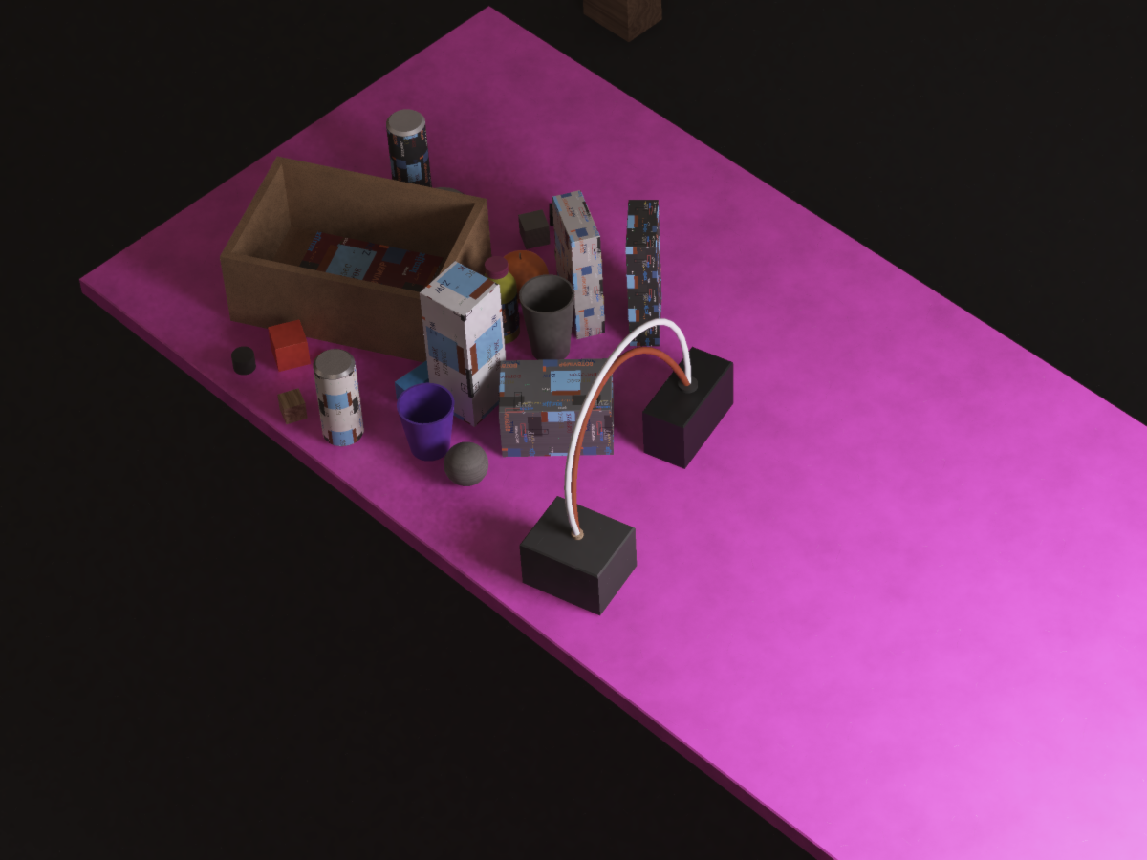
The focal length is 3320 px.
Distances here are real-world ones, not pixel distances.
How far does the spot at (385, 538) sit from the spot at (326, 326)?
About 0.92 m apart.
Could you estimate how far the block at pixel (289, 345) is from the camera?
I'd say 4.33 m.
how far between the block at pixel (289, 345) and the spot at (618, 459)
They're about 0.46 m apart.
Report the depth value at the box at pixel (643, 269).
4.26 m from the camera.
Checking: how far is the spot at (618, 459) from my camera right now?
About 4.23 m.
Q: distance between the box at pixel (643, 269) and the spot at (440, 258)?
Straight line: 0.34 m.
